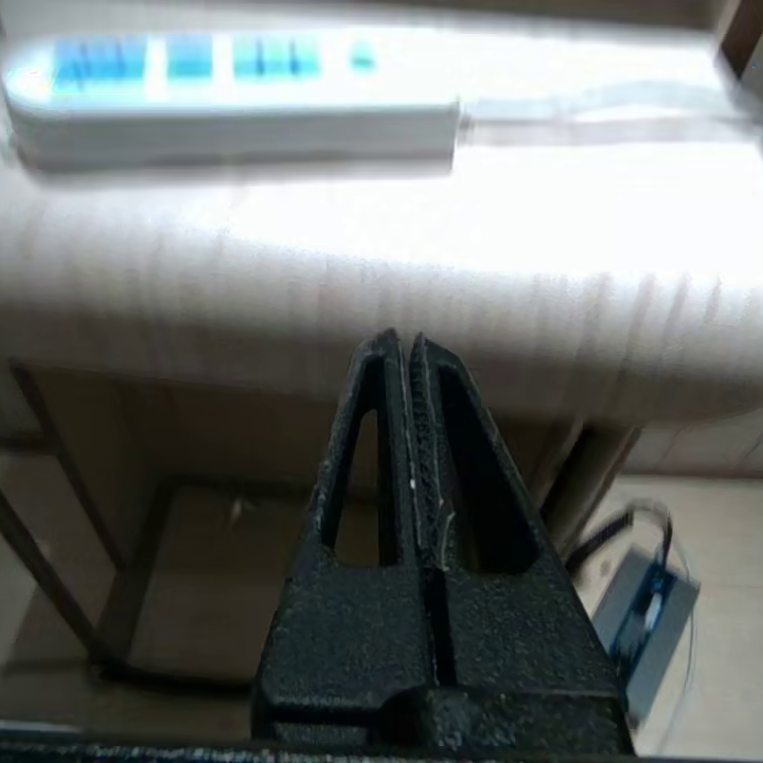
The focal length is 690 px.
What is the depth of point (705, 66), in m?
0.35
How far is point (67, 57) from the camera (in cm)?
25.2
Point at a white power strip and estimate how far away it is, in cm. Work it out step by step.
Position in the image: (145, 99)
Edges: (7, 104), (454, 92)
Size in pixels = √((454 - 7)² + (104 - 92)²) = 447 px
Actual size ≈ 16.4 cm
Distance from the camera = focal length · actual size / size in pixels = 690 · 16.4 / 447 = 25.3 cm
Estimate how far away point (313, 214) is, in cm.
25.4
